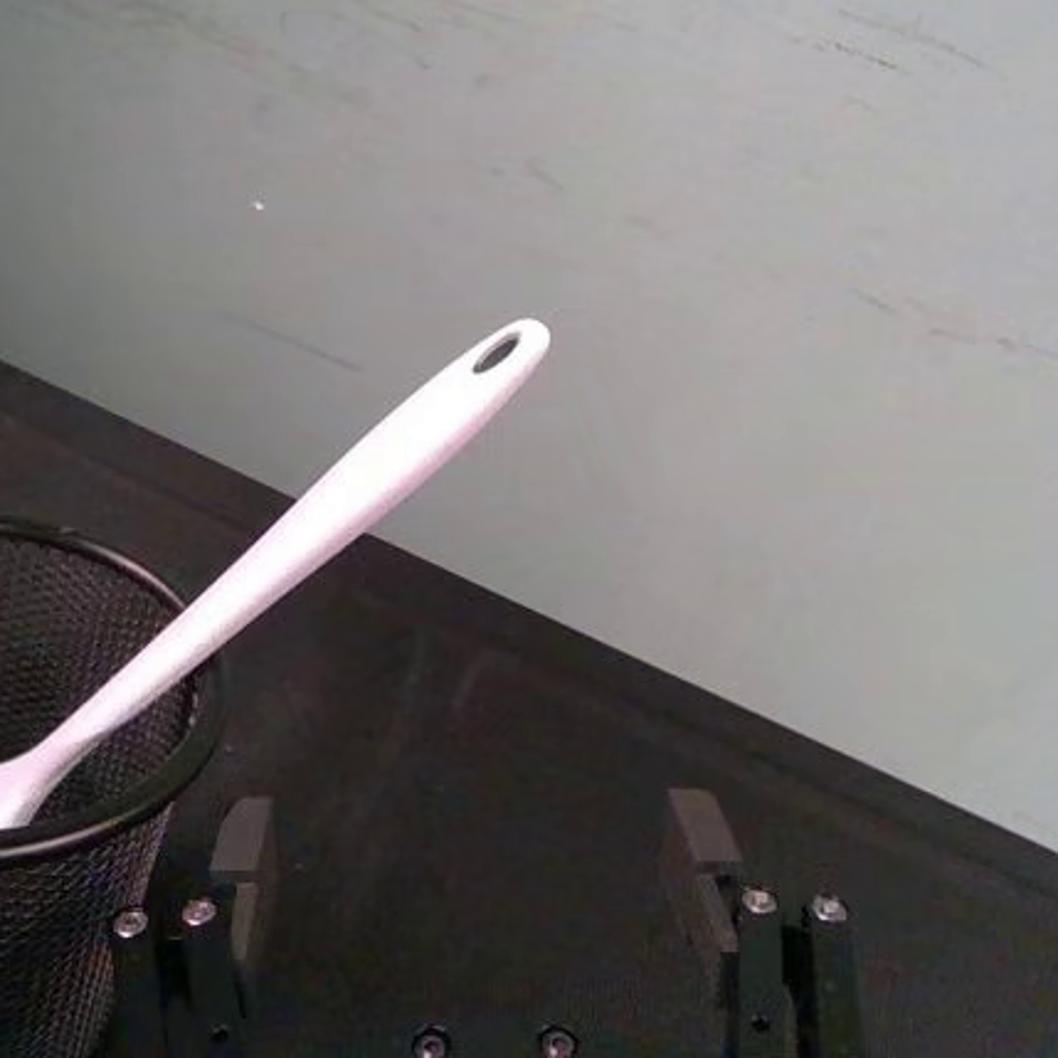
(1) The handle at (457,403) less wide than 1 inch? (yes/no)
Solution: yes
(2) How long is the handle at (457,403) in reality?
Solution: 4.8 inches
